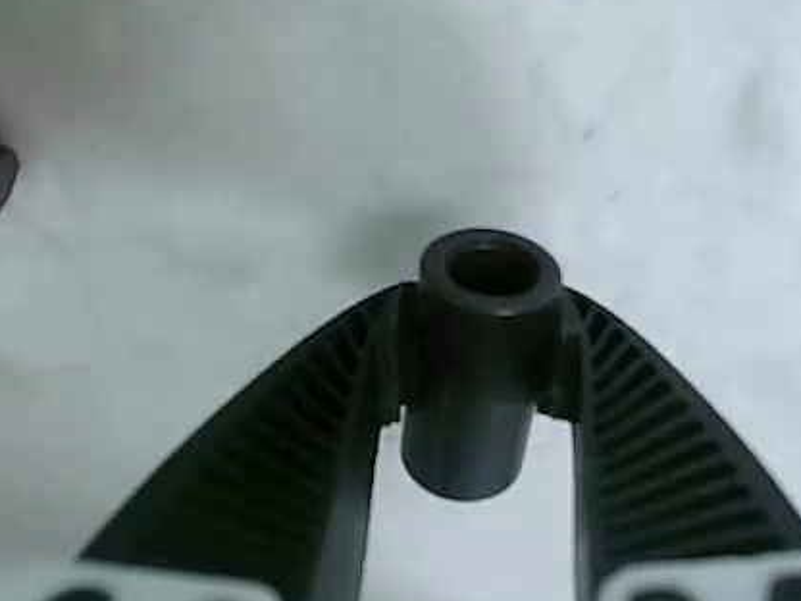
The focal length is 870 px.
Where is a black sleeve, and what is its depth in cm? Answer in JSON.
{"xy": [474, 426], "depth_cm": 12.1}
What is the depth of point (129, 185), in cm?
12.8
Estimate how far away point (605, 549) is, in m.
0.085
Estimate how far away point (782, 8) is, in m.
0.111
